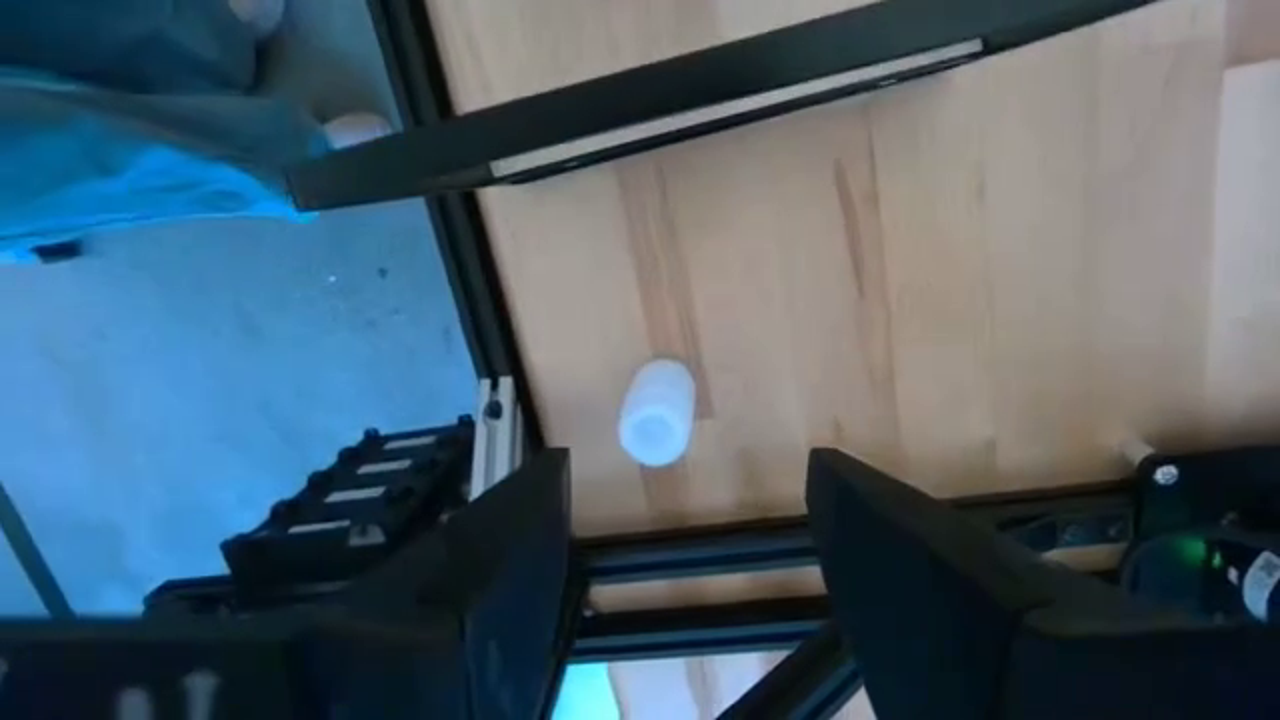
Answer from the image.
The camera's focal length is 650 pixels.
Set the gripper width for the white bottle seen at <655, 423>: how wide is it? about 0.034 m
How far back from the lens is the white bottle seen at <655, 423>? about 0.291 m
